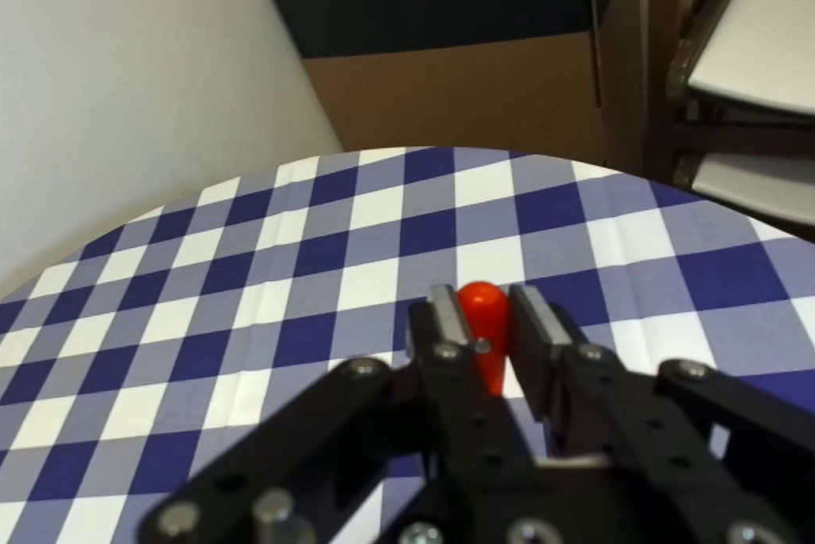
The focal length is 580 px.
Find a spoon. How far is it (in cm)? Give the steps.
Position in the image: (487, 324)
Edges: (477, 281), (504, 372)
Size in pixels = √((504 - 477)² + (372 - 281)²) = 95 px
Actual size ≈ 2.8 cm
Depth = focal length · actual size / size in pixels = 580 · 2.8 / 95 = 17.1 cm
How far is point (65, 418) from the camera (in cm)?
43.2
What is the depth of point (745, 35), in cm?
67.8
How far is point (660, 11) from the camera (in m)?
0.693
